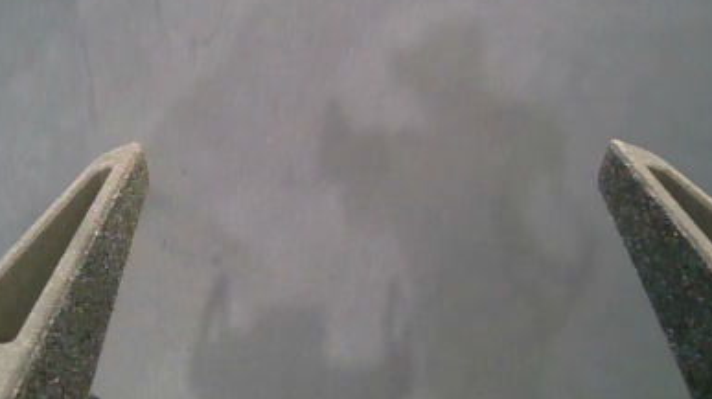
Seen from the camera, the point at (37, 304) lies at a depth of 81mm.
The camera sees the point at (622, 385) at a depth of 377mm.
The point at (37, 304) and the point at (703, 127) are 429mm apart.
The camera is separated from the point at (703, 127) by 406mm.
